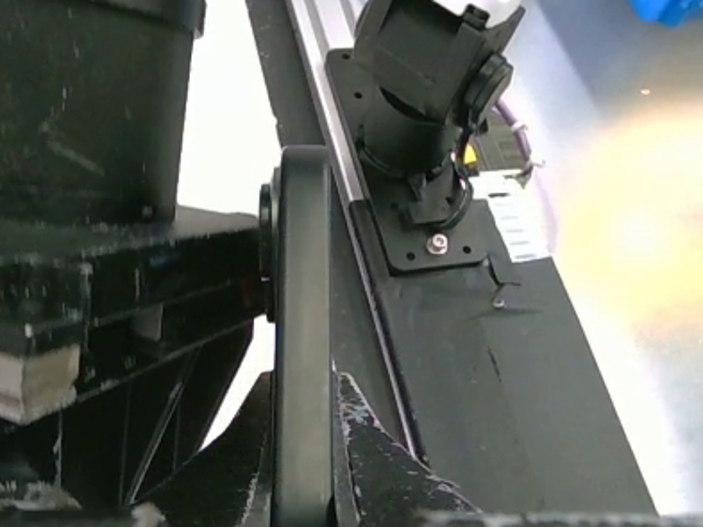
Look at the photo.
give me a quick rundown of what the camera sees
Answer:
Mostly black hardware: a tall narrow dark bar stands upright near the middle, with scuffed black parts to its left. Behind it, a black jointed mechanism sits on a plate beside a silver rail. The right side is a pale, shiny surface with a warm glare and a bit of blue at the top corner.
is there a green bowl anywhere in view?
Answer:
No, there's no green bowl in view.
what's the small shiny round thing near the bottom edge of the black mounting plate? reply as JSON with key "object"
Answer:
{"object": "metal screw or bolt head"}
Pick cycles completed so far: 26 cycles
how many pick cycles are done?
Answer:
26 cycles
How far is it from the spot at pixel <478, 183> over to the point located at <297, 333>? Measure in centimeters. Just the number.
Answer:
42.4
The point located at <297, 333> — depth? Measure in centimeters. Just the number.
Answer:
10.4
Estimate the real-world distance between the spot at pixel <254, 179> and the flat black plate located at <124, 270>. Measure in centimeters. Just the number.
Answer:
39.2
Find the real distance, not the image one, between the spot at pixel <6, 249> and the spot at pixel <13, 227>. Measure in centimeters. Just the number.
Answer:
1.4
